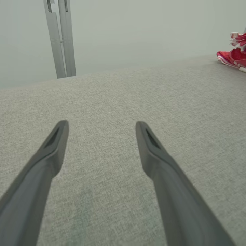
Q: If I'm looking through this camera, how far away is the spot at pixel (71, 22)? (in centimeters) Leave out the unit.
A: 53.3
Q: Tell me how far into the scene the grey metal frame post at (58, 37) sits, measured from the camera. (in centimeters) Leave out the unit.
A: 54.0
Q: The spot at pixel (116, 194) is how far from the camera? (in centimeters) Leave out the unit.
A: 14.1
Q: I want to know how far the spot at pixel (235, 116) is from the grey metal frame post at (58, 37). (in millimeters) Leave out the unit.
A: 554
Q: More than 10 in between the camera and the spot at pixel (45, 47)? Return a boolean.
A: true
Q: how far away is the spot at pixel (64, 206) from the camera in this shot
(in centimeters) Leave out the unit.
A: 12.8
